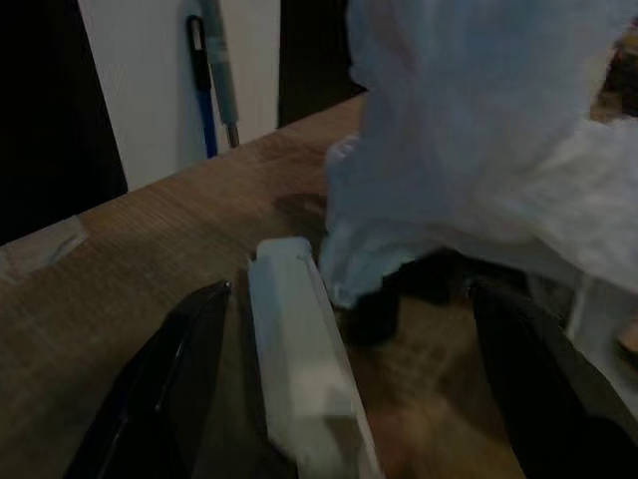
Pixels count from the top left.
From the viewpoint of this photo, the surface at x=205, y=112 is 0.690 m away.
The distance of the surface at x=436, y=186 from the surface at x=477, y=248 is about 0.030 m.
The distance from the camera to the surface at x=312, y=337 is 0.134 m.
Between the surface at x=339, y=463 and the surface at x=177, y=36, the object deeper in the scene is the surface at x=177, y=36.
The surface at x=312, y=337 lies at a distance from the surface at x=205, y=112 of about 0.636 m.
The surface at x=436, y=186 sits 0.123 m from the camera.
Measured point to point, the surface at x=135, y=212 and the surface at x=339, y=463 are 0.173 m apart.
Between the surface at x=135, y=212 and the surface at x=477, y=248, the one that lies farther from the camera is the surface at x=135, y=212.
